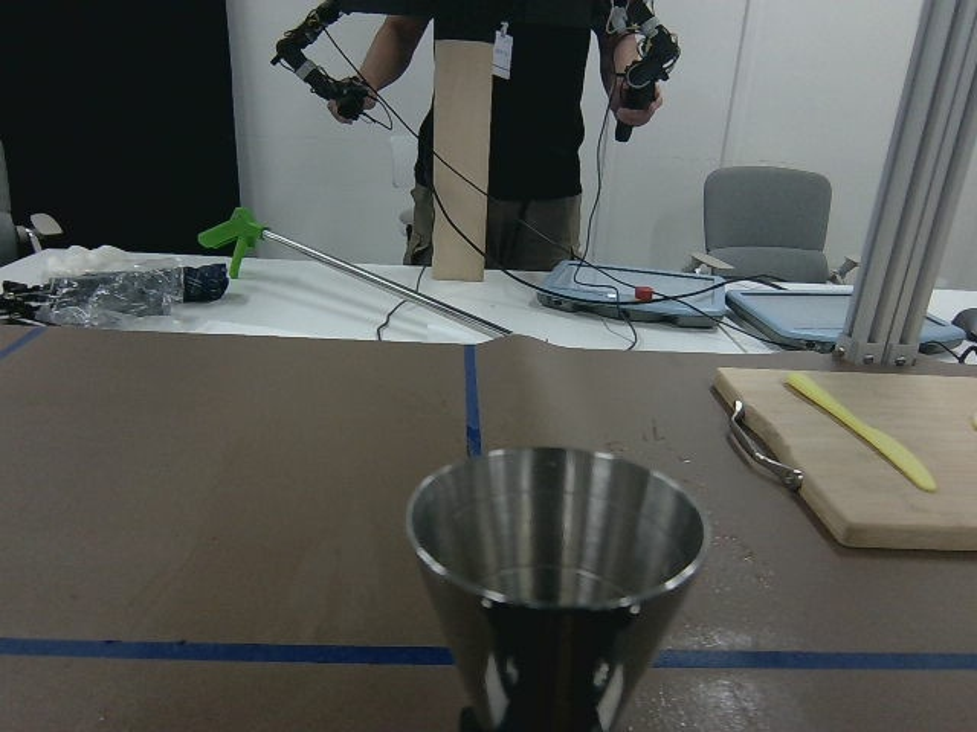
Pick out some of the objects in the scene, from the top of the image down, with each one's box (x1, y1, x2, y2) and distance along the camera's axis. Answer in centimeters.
gray office chair: [693, 166, 858, 282]; 227.7 cm
green grabber tool: [198, 207, 513, 336]; 118.4 cm
clear plastic bag: [38, 259, 185, 328]; 97.4 cm
wooden cutting board: [716, 368, 977, 551]; 42.9 cm
yellow plastic knife: [786, 372, 937, 493]; 49.2 cm

